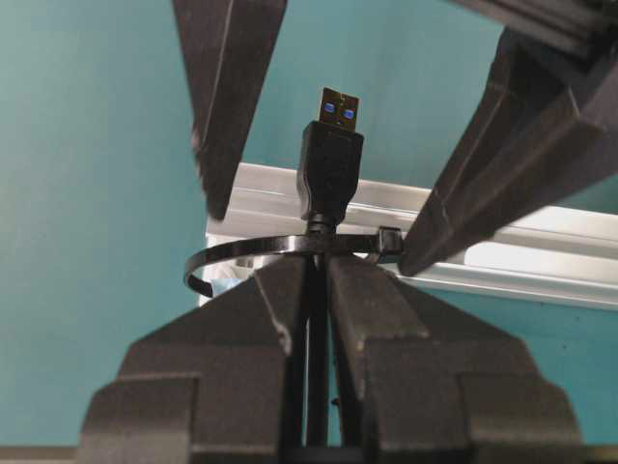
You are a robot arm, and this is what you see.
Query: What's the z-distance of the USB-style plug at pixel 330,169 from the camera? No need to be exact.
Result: About 17cm
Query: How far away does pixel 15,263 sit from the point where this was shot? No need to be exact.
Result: About 22cm
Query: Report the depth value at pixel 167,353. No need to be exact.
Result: About 8cm
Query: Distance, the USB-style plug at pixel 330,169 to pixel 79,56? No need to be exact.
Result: About 14cm
